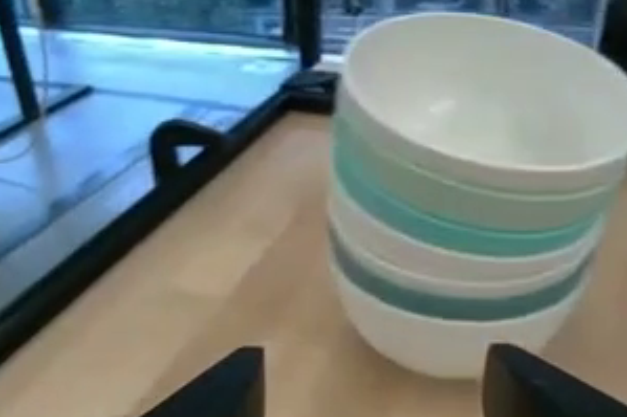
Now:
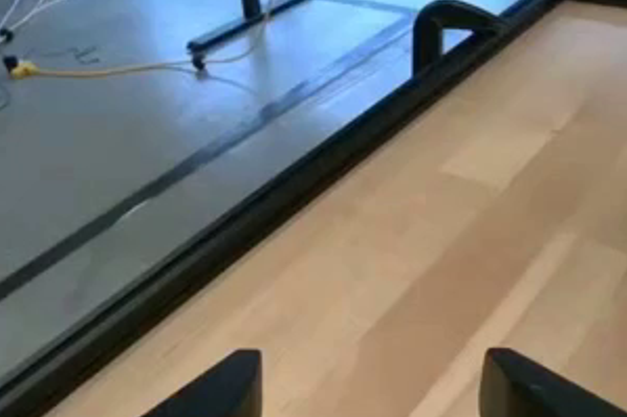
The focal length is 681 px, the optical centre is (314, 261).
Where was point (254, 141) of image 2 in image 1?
[40, 241]
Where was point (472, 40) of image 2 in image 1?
[205, 155]
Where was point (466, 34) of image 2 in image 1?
[198, 149]
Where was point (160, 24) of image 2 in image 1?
out of view
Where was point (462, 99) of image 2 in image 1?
[192, 214]
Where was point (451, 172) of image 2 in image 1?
[178, 288]
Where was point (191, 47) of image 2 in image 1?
out of view
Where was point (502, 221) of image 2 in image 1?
[220, 332]
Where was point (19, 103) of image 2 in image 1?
out of view
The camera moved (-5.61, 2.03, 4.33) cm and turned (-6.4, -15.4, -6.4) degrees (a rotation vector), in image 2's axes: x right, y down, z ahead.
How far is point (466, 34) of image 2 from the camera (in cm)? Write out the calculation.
In image 1: (198, 149)
Lens distortion: small
With the camera's turn undone = (198, 149) rotated by (6.4, 15.4, 6.4) degrees = (399, 68)
Shift in x = 399 - 466 = -67 px
Pixels from centre = 399 - 314 = 85 px
Depth = (focal length * move right - pixels from centre * move ahead) / shift = (681 * (-5.61) - 85 * 4.33) / (-67) = (-3820.41 - 368.05) / (-67) = -4188.46 / (-67) = 62.5 cm
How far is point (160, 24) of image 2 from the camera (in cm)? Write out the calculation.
In image 1: out of view, so can't triangulate
Estimated depth: about 333.1 cm
